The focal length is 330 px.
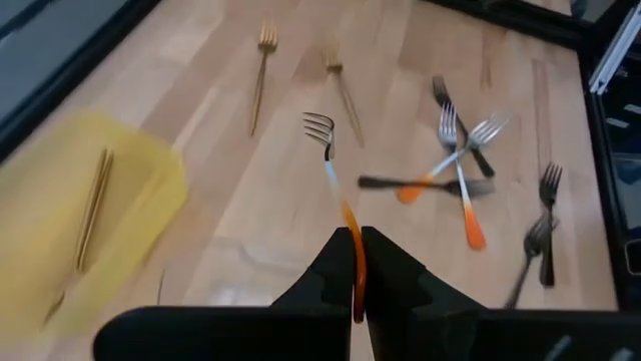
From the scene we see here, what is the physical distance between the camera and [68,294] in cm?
29.2

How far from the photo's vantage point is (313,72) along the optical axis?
1.574 feet

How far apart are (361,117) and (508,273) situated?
0.27 metres

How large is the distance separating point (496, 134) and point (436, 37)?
8.31 inches

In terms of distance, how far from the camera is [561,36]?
603 millimetres

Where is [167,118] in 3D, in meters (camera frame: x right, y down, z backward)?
(-0.196, -0.082, -0.405)

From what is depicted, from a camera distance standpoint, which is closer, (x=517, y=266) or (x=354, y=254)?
(x=354, y=254)

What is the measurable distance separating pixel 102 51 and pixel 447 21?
1.841ft

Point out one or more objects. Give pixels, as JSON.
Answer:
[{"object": "silver fork", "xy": [333, 178]}]

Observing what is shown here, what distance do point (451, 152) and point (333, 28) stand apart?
11.11 inches

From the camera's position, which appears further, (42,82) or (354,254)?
(42,82)

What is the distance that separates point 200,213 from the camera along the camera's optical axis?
1.164ft

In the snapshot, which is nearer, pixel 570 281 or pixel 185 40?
pixel 570 281

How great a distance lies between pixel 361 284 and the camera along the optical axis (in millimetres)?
89

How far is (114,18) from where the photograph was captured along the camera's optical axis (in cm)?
45.0

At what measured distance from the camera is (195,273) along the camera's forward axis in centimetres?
32.5

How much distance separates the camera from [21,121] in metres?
0.35

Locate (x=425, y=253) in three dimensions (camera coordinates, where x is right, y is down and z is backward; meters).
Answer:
(0.117, 0.079, -0.372)
